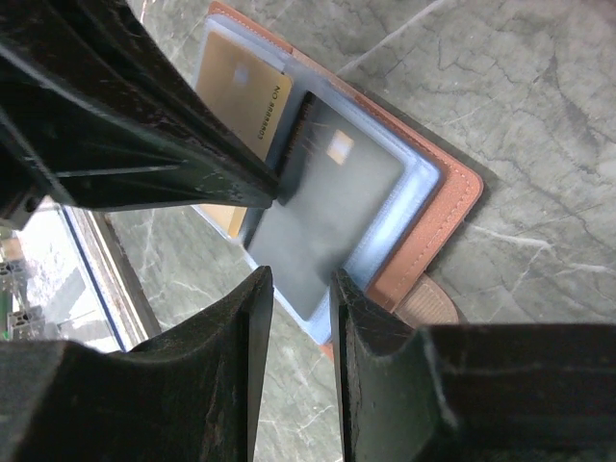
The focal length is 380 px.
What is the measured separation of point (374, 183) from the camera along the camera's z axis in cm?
13.6

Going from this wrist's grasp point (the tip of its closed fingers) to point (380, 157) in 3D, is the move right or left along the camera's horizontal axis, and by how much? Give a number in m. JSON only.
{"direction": "right", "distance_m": 0.026}

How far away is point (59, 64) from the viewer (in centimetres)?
9.9

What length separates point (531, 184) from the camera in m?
0.11

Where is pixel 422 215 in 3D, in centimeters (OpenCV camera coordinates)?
(3.7, -0.5, 13.1)

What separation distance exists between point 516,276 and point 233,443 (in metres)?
0.10

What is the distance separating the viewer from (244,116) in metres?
0.17

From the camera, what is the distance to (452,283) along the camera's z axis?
133 millimetres

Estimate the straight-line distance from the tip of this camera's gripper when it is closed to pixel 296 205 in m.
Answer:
0.03

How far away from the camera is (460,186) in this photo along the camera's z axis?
123 millimetres

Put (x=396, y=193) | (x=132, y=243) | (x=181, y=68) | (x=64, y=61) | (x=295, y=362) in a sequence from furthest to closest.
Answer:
1. (x=132, y=243)
2. (x=181, y=68)
3. (x=295, y=362)
4. (x=396, y=193)
5. (x=64, y=61)

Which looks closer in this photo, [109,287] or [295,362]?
[295,362]

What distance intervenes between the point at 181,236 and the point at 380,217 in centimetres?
16.8

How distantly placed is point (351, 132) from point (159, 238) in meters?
0.20

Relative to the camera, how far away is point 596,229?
103mm

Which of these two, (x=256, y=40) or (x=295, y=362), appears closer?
(x=256, y=40)

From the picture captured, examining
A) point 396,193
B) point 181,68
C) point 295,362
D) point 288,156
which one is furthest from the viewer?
point 181,68

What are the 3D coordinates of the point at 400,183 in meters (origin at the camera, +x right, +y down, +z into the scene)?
(0.029, -0.015, 0.129)

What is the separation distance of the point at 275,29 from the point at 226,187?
7.8 cm

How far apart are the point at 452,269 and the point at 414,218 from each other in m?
0.02

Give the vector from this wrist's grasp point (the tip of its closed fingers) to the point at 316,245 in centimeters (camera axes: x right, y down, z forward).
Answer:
(0.3, -0.9, 1.1)

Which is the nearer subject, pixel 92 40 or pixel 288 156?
pixel 92 40

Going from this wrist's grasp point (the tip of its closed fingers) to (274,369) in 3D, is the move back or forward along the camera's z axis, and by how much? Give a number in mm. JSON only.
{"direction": "forward", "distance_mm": 63}

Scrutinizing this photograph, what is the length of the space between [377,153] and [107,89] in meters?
0.09

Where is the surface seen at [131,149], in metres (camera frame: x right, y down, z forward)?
(-0.067, -0.029, 0.137)

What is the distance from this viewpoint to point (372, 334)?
80 mm

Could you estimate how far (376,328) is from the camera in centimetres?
8.3
